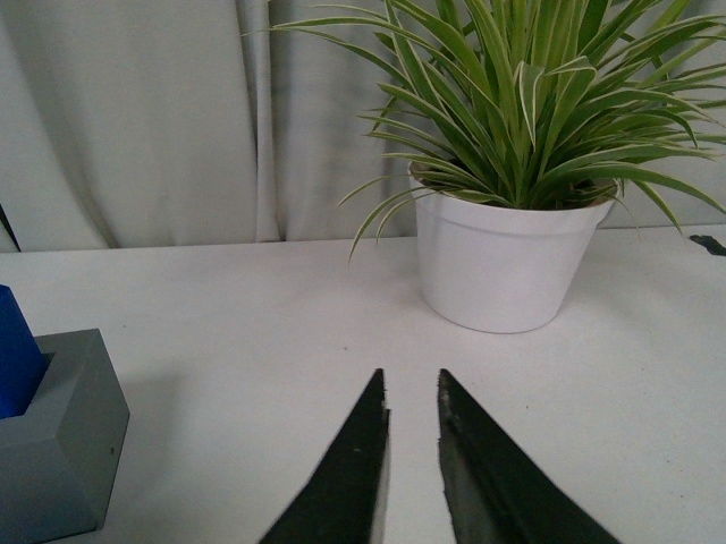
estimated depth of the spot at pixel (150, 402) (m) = 0.344
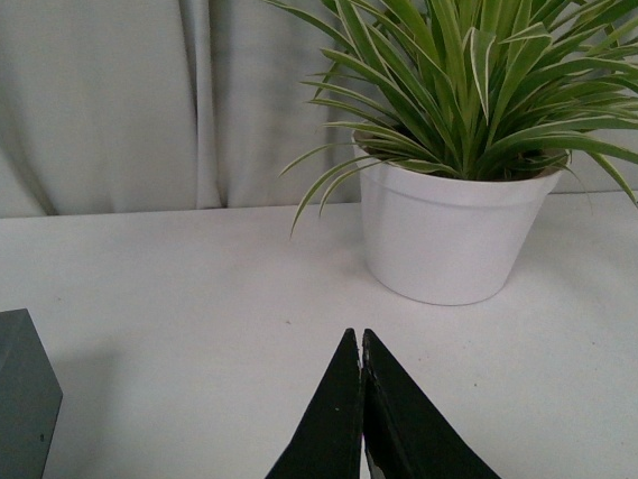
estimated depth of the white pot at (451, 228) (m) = 0.346
